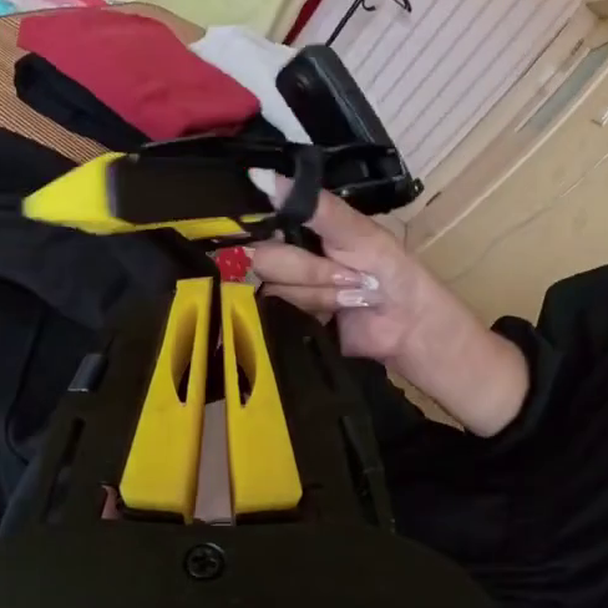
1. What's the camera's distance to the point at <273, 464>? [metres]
0.07m.
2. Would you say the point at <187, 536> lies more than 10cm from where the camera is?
Nope.
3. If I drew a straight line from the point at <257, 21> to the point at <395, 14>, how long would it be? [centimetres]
80cm.
